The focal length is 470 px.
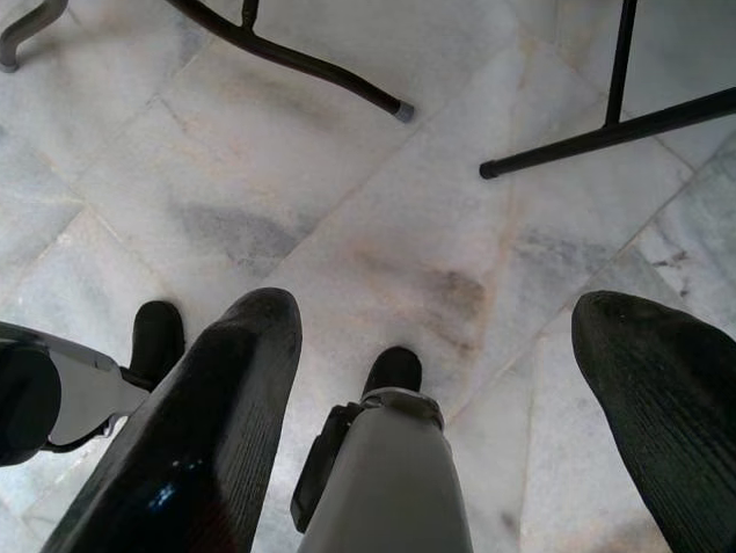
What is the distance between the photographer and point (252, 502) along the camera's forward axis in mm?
70

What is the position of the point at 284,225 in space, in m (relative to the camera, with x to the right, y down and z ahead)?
(-0.118, -0.072, 0.666)

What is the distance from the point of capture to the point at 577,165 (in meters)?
0.647

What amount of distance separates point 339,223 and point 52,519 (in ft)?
1.872

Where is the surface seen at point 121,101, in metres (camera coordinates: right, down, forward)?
(-0.371, -0.263, 0.703)

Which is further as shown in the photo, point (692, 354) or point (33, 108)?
point (33, 108)

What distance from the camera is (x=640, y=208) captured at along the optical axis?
638 mm

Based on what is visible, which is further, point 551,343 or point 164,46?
point 164,46

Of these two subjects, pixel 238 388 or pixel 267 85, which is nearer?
pixel 238 388

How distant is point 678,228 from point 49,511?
947 mm

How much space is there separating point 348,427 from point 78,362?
249 millimetres

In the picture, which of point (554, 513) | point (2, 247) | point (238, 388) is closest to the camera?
point (238, 388)

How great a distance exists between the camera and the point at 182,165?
27.01 inches

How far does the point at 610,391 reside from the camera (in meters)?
0.086

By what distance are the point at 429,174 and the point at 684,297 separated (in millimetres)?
377

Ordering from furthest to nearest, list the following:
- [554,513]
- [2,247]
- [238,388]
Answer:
[2,247], [554,513], [238,388]

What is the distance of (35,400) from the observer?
332 mm

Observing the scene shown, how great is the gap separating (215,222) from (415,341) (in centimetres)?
33.1

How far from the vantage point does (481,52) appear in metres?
0.671

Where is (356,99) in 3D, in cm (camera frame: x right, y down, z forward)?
(-1.6, -25.5, 67.5)

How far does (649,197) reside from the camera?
2.094ft

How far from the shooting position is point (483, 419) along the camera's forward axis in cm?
62.4
